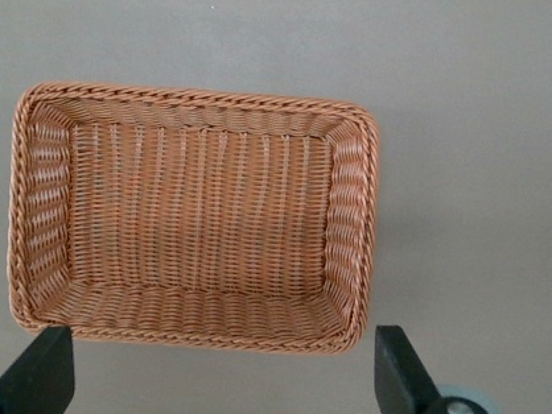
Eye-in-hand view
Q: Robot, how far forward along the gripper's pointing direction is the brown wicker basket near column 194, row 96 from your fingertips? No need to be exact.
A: ~32 centimeters
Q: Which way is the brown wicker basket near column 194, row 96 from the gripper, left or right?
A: left
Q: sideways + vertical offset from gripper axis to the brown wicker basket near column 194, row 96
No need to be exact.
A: 5 centimeters to the left, 8 centimeters up
